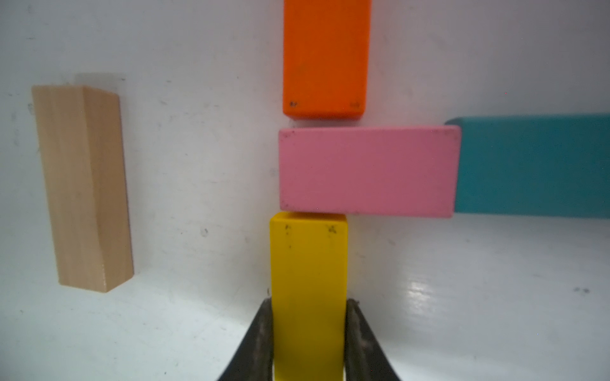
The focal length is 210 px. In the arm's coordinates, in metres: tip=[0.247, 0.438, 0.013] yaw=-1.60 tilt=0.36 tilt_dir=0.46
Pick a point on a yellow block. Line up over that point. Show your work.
Yellow block: at (308, 261)
Spot straight below the gripper: (315, 313)
Error right in the image ≈ -0.002 m
Error up in the image ≈ 0.028 m
Image right, in the arm's axes = (cos(yaw), sin(yaw)) = (cos(-1.60), sin(-1.60)) = (-0.029, -1.000)
Image up, in the arm's axes = (-sin(yaw), cos(yaw)) = (1.000, -0.029)
Move = error right * image right + error up * image up = -0.002 * (-0.029, -1.000) + 0.028 * (1.000, -0.029) = (0.028, 0.001) m
New position = tip + move = (0.247, 0.438) + (0.028, 0.001) = (0.275, 0.439) m
Distance to move = sqrt(0.028^2 + 0.001^2) = 0.028 m
Lined up before moving (within 0.02 m)? 0.028 >= 0.02, so no
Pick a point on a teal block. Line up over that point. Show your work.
Teal block: at (534, 165)
Spot straight below the gripper: (315, 313)
Error right in the image ≈ 0.066 m
Error up in the image ≈ 0.062 m
Image right, in the arm's axes = (cos(yaw), sin(yaw)) = (cos(-1.60), sin(-1.60)) = (-0.029, -1.000)
Image up, in the arm's axes = (-sin(yaw), cos(yaw)) = (1.000, -0.029)
Move = error right * image right + error up * image up = 0.066 * (-0.029, -1.000) + 0.062 * (1.000, -0.029) = (0.060, -0.068) m
New position = tip + move = (0.247, 0.438) + (0.060, -0.068) = (0.307, 0.370) m
Distance to move = sqrt(0.060^2 + (-0.068)^2) = 0.091 m
Lined up before moving (within 0.02 m)? 0.091 >= 0.02, so no
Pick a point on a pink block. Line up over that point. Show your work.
Pink block: at (366, 172)
Spot straight below the gripper: (315, 313)
Error right in the image ≈ 0.017 m
Error up in the image ≈ 0.060 m
Image right, in the arm's axes = (cos(yaw), sin(yaw)) = (cos(-1.60), sin(-1.60)) = (-0.029, -1.000)
Image up, in the arm's axes = (-sin(yaw), cos(yaw)) = (1.000, -0.029)
Move = error right * image right + error up * image up = 0.017 * (-0.029, -1.000) + 0.060 * (1.000, -0.029) = (0.060, -0.019) m
New position = tip + move = (0.247, 0.438) + (0.060, -0.019) = (0.307, 0.419) m
Distance to move = sqrt(0.060^2 + (-0.019)^2) = 0.063 m
Lined up before moving (within 0.02 m)? 0.063 >= 0.02, so no
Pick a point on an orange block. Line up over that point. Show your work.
Orange block: at (324, 59)
Spot straight below the gripper: (315, 313)
Error right in the image ≈ 0.002 m
Error up in the image ≈ 0.094 m
Image right, in the arm's axes = (cos(yaw), sin(yaw)) = (cos(-1.60), sin(-1.60)) = (-0.029, -1.000)
Image up, in the arm's axes = (-sin(yaw), cos(yaw)) = (1.000, -0.029)
Move = error right * image right + error up * image up = 0.002 * (-0.029, -1.000) + 0.094 * (1.000, -0.029) = (0.094, -0.005) m
New position = tip + move = (0.247, 0.438) + (0.094, -0.005) = (0.341, 0.433) m
Distance to move = sqrt(0.094^2 + (-0.005)^2) = 0.094 m
Lined up before moving (within 0.02 m)? 0.094 >= 0.02, so no
